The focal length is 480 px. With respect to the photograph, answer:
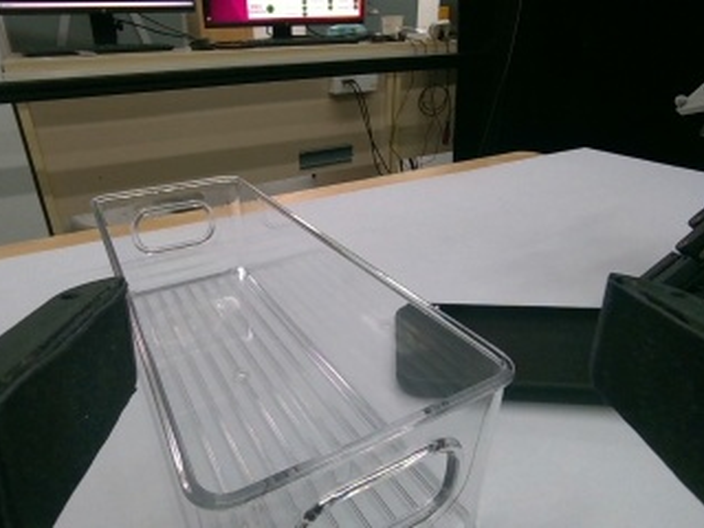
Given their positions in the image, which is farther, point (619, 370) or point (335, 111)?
point (335, 111)

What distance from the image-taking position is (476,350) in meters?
0.157

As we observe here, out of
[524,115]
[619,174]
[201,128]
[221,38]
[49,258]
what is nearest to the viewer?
[49,258]

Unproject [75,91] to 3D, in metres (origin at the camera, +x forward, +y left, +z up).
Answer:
(0.960, 0.585, 0.367)

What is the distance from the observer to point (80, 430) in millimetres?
70

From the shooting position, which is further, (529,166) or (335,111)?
(335,111)

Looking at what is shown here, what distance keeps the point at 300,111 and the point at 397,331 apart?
1510 millimetres

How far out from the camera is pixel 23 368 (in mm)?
58

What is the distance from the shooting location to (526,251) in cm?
40.4

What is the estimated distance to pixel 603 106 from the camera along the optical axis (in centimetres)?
151.3

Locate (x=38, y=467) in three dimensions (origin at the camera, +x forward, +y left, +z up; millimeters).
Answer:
(60, 42, -27)

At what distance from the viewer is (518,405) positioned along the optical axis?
9.48 inches

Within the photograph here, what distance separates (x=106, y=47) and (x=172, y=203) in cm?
144.9

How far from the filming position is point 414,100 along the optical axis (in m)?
1.822

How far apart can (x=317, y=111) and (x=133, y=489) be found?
1.560m

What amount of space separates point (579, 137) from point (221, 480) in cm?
170.4

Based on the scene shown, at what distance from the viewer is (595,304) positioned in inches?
12.94
